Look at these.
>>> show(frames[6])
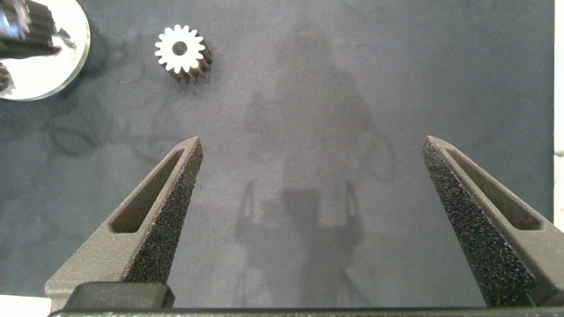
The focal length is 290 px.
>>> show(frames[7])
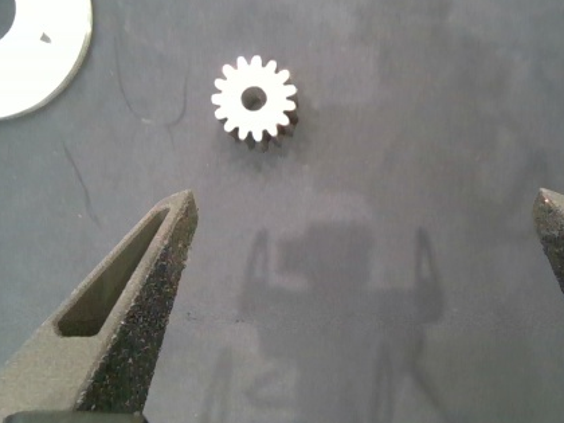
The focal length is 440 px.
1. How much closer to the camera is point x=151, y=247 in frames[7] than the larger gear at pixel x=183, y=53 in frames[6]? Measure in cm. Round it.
19 cm
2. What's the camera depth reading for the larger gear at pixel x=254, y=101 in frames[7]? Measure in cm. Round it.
28 cm
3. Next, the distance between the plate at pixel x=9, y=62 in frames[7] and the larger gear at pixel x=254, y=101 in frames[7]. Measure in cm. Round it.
16 cm
